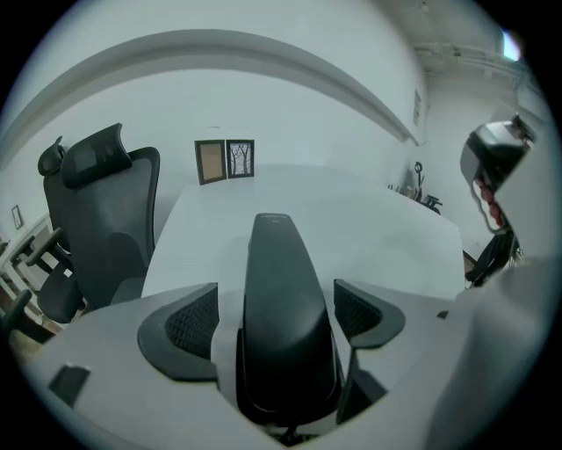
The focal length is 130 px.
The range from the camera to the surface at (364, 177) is 127.8 centimeters.
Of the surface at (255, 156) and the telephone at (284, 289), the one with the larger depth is the surface at (255, 156).
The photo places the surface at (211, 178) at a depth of 43.7 centimeters.
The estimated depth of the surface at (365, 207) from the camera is 34.4 centimeters.
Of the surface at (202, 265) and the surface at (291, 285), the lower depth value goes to the surface at (291, 285).
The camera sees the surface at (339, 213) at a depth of 30.0 centimeters.
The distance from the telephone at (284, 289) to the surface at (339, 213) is 26.1 centimeters.
